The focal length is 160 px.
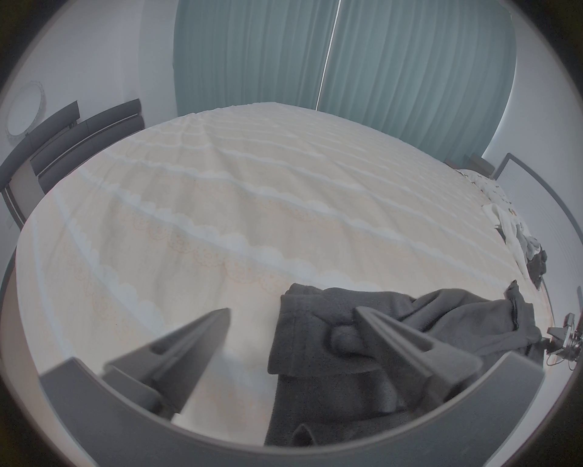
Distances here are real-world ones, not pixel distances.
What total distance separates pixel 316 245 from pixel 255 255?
0.052m

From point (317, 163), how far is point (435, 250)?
218 mm

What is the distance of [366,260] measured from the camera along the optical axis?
0.132 meters

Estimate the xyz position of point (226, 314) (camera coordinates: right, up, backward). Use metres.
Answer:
(-0.039, -0.048, -0.083)

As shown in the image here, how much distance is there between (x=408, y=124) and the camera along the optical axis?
96.9cm

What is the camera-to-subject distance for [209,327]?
0.227ft

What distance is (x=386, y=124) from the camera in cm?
104.1

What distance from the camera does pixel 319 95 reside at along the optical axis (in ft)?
3.410

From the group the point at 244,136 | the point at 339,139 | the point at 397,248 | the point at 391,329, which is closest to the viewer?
the point at 391,329

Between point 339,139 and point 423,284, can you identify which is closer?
point 423,284

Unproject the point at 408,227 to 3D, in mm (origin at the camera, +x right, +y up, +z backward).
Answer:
(154, 8, -177)

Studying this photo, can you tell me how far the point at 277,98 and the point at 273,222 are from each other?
1.553 metres

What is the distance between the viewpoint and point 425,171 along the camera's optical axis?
16.22 inches

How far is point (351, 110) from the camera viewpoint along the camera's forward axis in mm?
1053

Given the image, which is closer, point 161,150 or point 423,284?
point 423,284

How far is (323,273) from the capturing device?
0.117 m

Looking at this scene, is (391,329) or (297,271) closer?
(391,329)

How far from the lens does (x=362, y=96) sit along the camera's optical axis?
94.3 cm

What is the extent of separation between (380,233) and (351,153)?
0.247m

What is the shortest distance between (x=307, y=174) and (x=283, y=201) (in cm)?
7.7

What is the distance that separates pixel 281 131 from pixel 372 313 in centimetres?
40.3

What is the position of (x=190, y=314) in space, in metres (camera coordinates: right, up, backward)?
(-0.062, -0.050, -0.081)

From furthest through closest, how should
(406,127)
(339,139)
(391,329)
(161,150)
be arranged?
1. (406,127)
2. (339,139)
3. (161,150)
4. (391,329)
